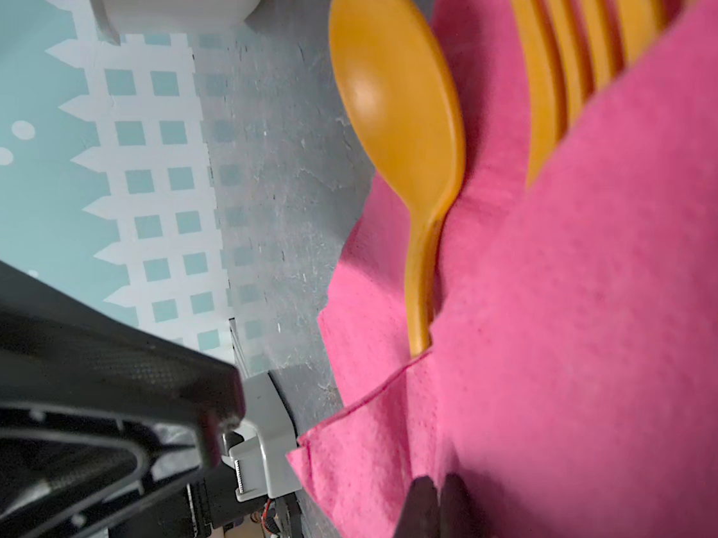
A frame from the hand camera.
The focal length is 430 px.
Of point <5, 67> and point <167, 272>, the one sitting further away is point <167, 272>.
Seen from the camera, point <541, 120> lies at a depth of 0.060 m.
In this image, point <129, 193> is behind point <40, 373> by roughly 0.561 m.
Straight-line distance, point <31, 266> to point <5, 67>: 0.227 m.
A straight line from point <40, 373> to point <129, 193> would be 0.623 m long.
Of point <31, 266> and point <387, 68>, the more distant from the viewpoint is point <31, 266>.
